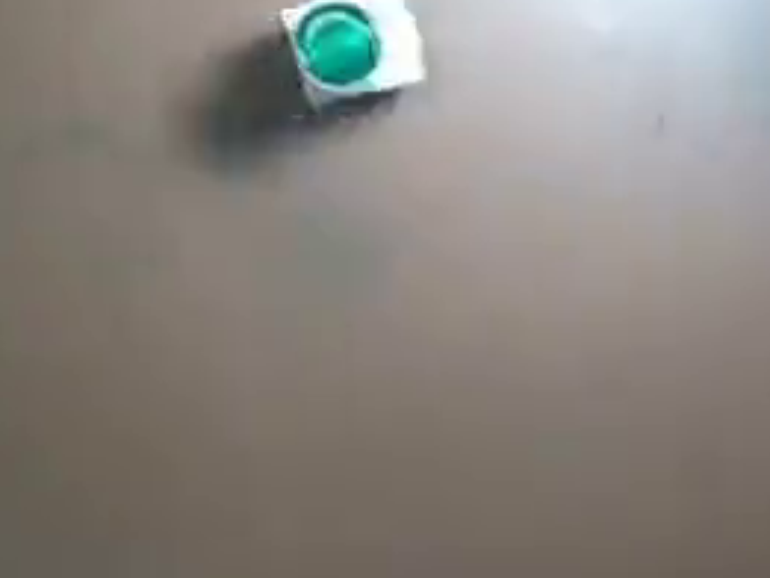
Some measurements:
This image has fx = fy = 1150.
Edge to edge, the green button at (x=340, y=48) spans 23 mm.
